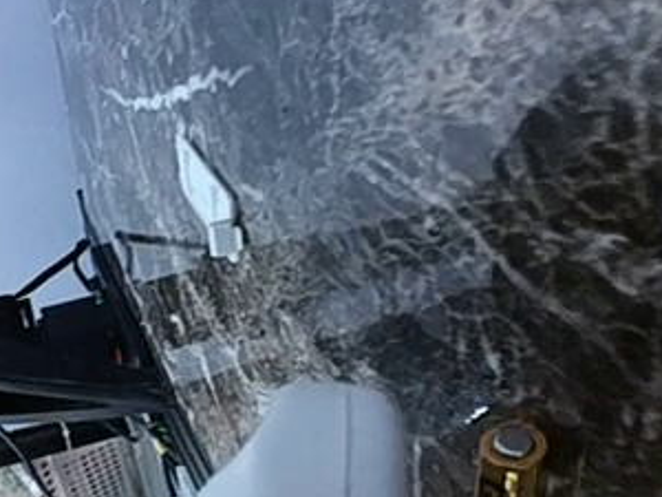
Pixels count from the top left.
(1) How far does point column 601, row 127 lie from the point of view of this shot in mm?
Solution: ~83 millimetres.
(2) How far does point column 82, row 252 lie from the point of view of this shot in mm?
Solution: ~657 millimetres.
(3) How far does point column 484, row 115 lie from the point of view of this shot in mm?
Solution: ~103 millimetres.
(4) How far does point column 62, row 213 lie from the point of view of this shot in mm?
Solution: ~766 millimetres.
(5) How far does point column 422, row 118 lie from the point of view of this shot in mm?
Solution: ~118 millimetres.
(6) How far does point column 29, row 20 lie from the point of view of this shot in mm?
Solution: ~663 millimetres.
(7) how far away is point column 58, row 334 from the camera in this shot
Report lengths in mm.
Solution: ~572 millimetres.
